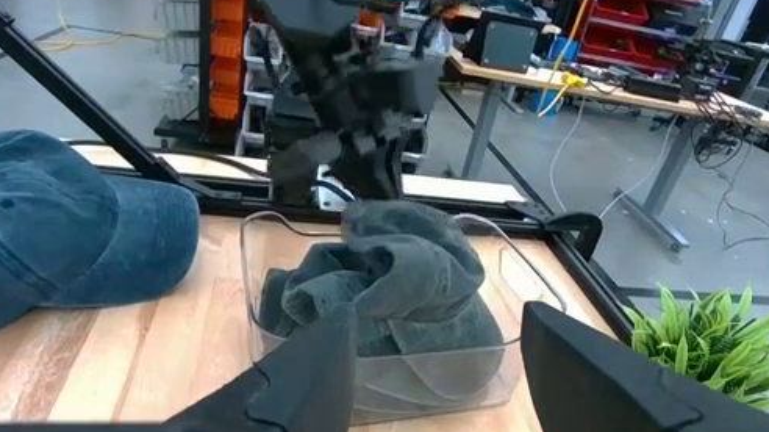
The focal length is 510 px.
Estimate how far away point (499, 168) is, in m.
3.21
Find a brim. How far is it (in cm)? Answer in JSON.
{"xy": [139, 270], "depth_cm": 47.1}
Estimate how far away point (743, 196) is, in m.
3.66
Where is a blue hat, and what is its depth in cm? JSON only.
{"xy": [46, 234], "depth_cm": 41.7}
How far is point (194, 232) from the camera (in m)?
0.51
